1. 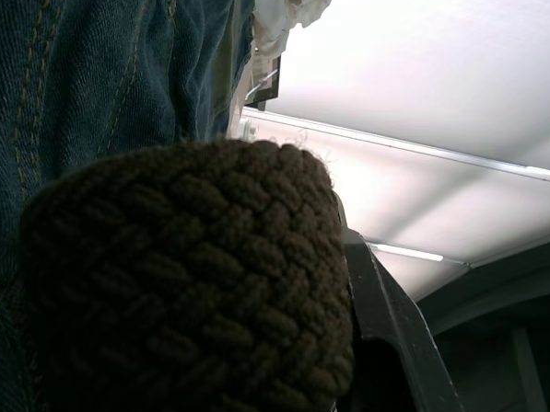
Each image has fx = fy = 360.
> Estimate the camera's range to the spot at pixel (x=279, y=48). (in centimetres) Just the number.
60.6
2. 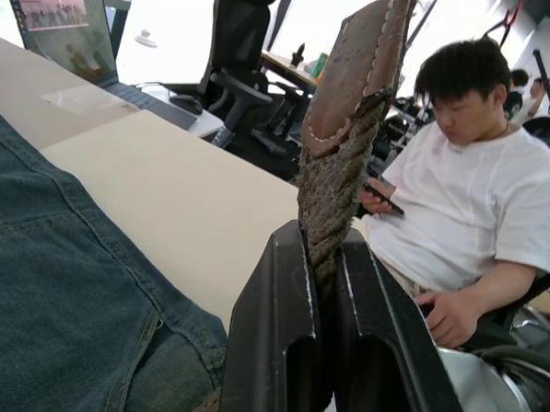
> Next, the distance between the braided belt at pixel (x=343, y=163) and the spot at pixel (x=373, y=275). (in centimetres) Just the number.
2.3
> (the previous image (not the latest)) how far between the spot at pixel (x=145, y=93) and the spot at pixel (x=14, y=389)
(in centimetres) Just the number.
10.6
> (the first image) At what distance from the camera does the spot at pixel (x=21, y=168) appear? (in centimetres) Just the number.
8.5
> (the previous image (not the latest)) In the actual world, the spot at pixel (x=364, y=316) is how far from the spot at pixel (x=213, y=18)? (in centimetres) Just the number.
25.1
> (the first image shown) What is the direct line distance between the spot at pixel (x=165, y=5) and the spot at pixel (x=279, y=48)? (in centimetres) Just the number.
48.7
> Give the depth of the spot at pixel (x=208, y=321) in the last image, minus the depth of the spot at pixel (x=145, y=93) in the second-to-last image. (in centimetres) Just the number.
12.8
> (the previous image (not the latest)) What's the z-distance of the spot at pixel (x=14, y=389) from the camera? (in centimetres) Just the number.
7.0
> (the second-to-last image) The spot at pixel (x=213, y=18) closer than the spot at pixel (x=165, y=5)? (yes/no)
No
